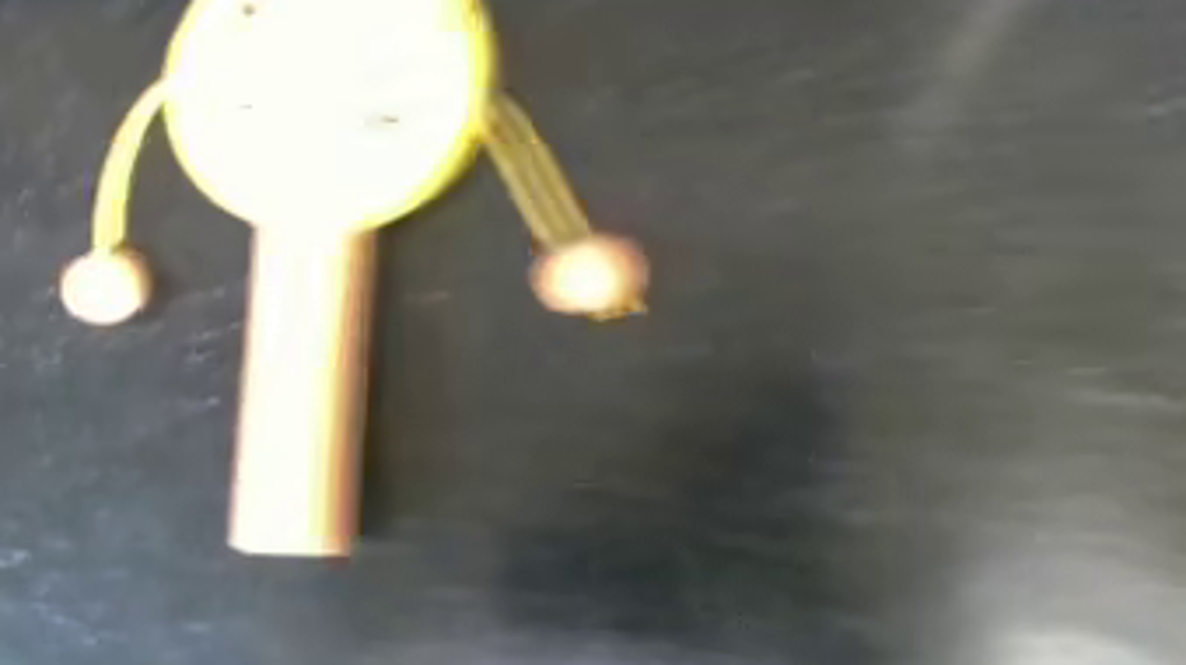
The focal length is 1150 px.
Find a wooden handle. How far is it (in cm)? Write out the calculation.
Pixel: (295, 477)
Edge pixels: (291, 556), (313, 231)
Span in the image = √((313 − 291)² + (556 − 231)²) = 326 px
True span ≈ 5.5 cm
Distance from the camera = focal length × true span / span in the image = 1150 × 5.5 / 326 = 19.4 cm
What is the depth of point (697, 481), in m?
0.195
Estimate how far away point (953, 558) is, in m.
0.189
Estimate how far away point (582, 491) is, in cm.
19.9
